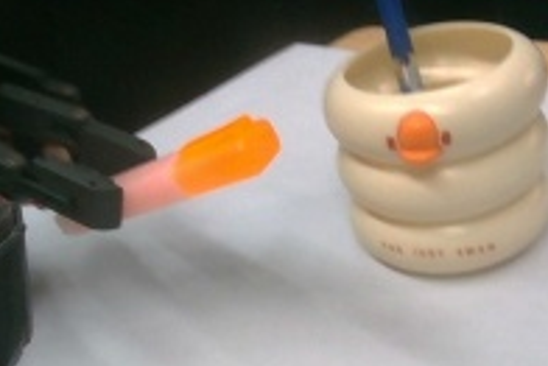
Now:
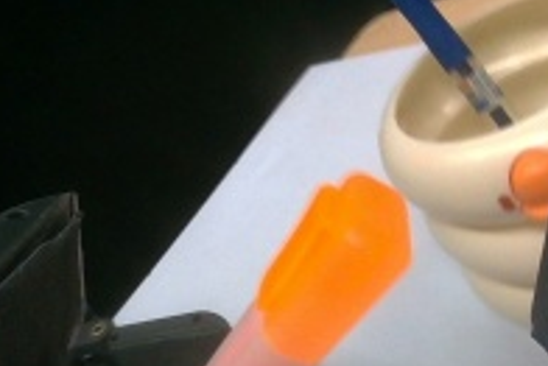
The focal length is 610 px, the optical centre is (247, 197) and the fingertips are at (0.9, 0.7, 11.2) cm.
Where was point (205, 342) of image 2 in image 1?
[136, 156]
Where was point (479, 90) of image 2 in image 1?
[408, 78]
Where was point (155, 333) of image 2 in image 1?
[112, 136]
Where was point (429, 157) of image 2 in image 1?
[355, 99]
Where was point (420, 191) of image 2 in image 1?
[339, 120]
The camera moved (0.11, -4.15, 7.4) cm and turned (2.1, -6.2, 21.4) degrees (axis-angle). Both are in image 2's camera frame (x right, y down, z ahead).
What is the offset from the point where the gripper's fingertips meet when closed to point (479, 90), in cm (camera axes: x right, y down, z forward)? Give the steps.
Match in image 1: (408, 78)
Lens distortion: small
Corrected for the turn = (408, 78) rotated by (-2.1, 6.2, -21.4) degrees = (425, 33)
Parallax in y = 33 - 90 = -57 px
Pixels from centre = 33 - 197 = -164 px
Depth = (focal length * move down - pixels from centre * move ahead) / parallax = (610 * (-4.15) - (-164) * 7.4) / (-57) = (-2531.5 - (-1213.6)) / (-57) = -1317.9 / (-57) = 23.1 cm
Right of the camera = (x - centre x) * depth / focal length = (479 - 247) * 23.1 / 610 = 8.8 cm
Down from the camera = (y - centre y) * depth / focal length = (90 - 197) * 23.1 / 610 = -4.1 cm
From the fingertips = (right, down, depth) - fingertips = (8.8, -4.1, 23.1) - (0.9, 0.7, 11.2) = (7.9, -4.8, 11.9) cm
Between the fingers? no
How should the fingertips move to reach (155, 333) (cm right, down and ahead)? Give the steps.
Match in image 1: (112, 136)
Lens distortion: small
Corrected for the turn = (112, 136) rotated by (-2.1, 6.2, -21.4) degrees = (170, 199)
Parallax in y = 199 - 333 = -134 px
Pixels from centre = 199 - 197 = 2 px
Depth = (focal length * move down - pixels from centre * move ahead) / parallax = (610 * (-4.15) - 2 * 7.4) / (-134) = (-2531.5 - 14.8) / (-134) = -2546.3 / (-134) = 19.0 cm
Right of the camera = (x - centre x) * depth / focal length = (155 - 247) * 19.0 / 610 = -2.9 cm
Down from the camera = (y - centre y) * depth / focal length = (333 - 197) * 19.0 / 610 = 4.2 cm
From the fingertips = (right, down, depth) - fingertips = (-2.9, 4.2, 19.0) - (0.9, 0.7, 11.2) = (-3.8, 3.5, 7.8) cm
Between the fingers? no
